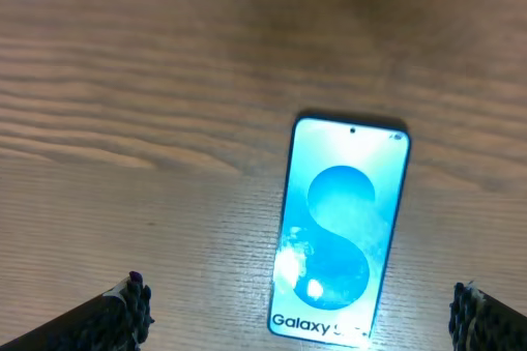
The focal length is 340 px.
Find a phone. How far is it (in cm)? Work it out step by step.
Position in the image: (349, 150)
Endpoints: (281, 219), (391, 235)
Apparent span = sqrt((391 - 281)**2 + (235 - 219)**2) = 111 px
Actual span ~ 7.4 cm
Depth = focal length * actual span / apparent span = 340 * 7.4 / 111 = 22.7 cm
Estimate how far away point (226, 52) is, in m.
0.215
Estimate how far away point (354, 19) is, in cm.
20.6
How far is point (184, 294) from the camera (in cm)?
25.1
